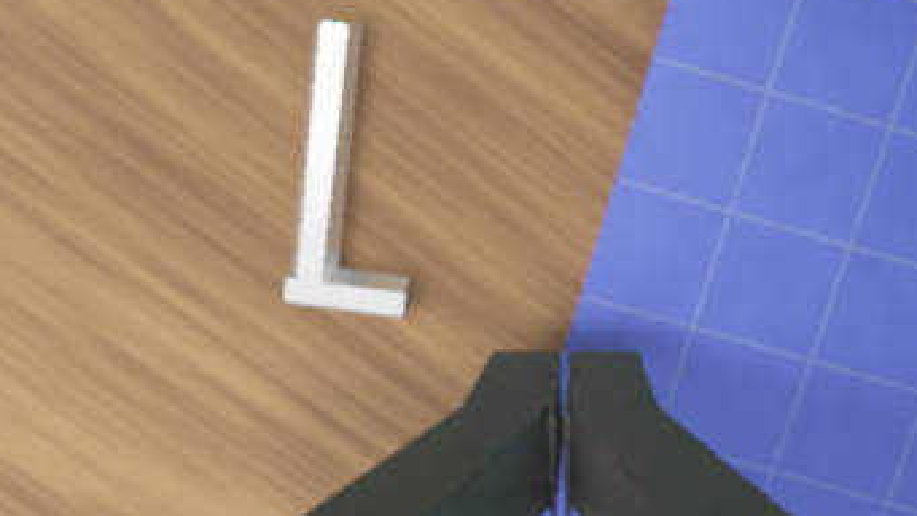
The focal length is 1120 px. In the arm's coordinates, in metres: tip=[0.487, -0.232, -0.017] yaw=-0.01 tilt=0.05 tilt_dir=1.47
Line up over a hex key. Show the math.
Hex key: pixel (329, 189)
Going straight down, the gripper lands at: (570, 355)
Gap right in the picture ≈ -0.032 m
Gap up in the picture ≈ 0.025 m
Picture right, in the arm's axes = (cos(yaw), sin(yaw)) = (cos(-0.01), sin(-0.01)) = (1.000, -0.010)
Picture up, in the arm's axes = (-sin(yaw), cos(yaw)) = (0.010, 1.000)
Move = gap right × picture right + gap up × picture up = -0.032 × (1.000, -0.010) + 0.025 × (0.010, 1.000) = (-0.032, 0.025) m
Goal = tip + move = (0.487, -0.232) + (-0.032, 0.025) = (0.455, -0.207) m
Length of the move = √((-0.032)² + 0.025²) = 0.041 m
Lined up before the move (within 0.02 m)? 0.041 ≥ 0.02, so no
